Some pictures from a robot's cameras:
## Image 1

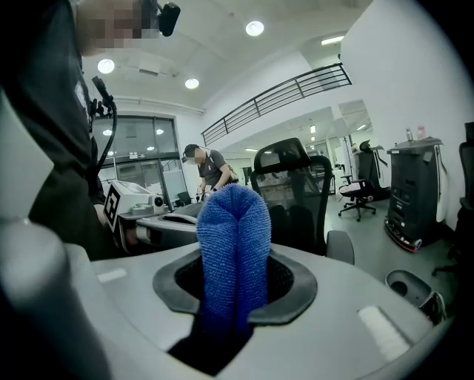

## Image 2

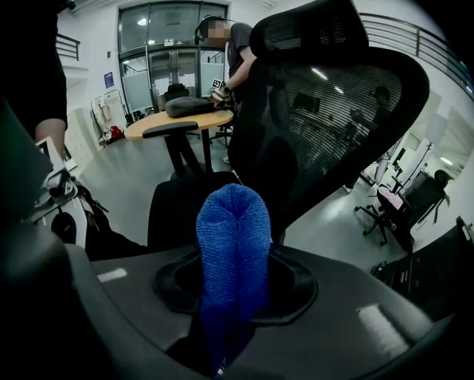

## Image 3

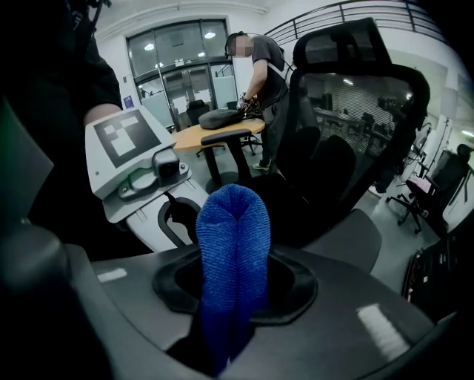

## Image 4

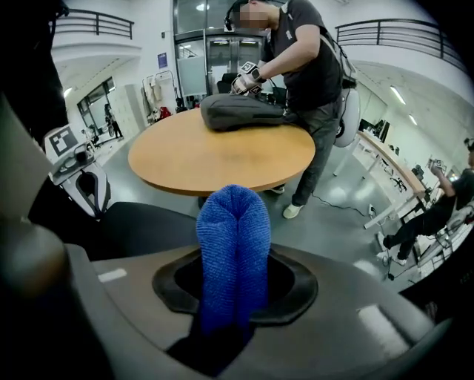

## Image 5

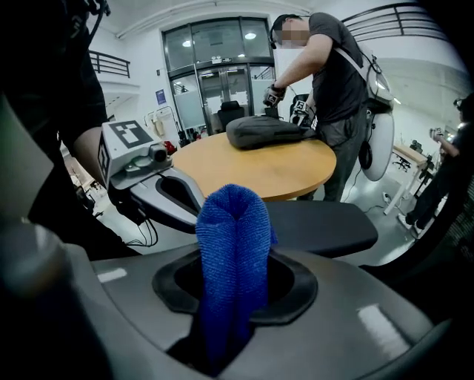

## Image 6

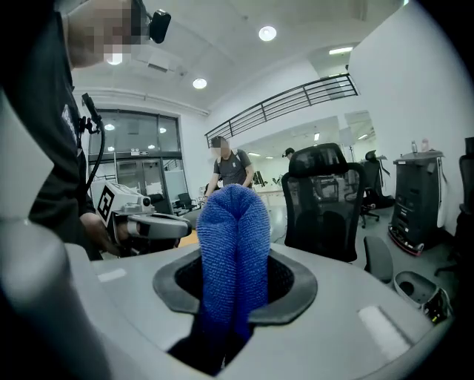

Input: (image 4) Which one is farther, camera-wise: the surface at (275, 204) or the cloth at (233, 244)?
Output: The surface at (275, 204) is the farther one.
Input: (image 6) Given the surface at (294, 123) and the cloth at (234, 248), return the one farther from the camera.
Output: The surface at (294, 123) sits farther back.
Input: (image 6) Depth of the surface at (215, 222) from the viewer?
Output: Looks like 83 millimeters.
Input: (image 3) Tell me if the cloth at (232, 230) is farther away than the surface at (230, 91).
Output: No
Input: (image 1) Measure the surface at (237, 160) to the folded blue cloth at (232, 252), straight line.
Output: Close to 5262 millimeters.
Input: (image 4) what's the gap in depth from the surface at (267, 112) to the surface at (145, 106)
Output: 1869 millimeters, approximately.
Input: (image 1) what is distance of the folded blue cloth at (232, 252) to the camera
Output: 71 millimeters or so.
